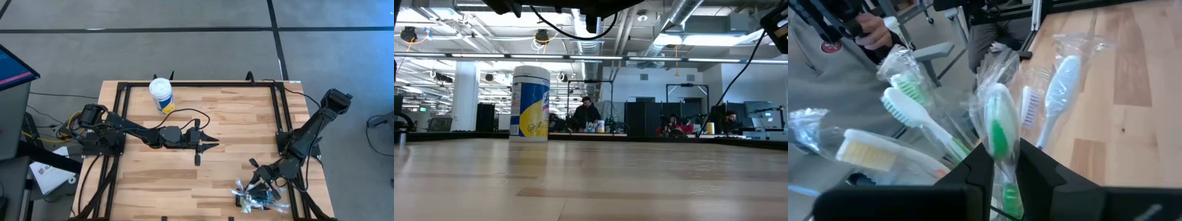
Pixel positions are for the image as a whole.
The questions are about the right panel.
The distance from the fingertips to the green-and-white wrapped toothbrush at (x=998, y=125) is 3.2 centimeters.
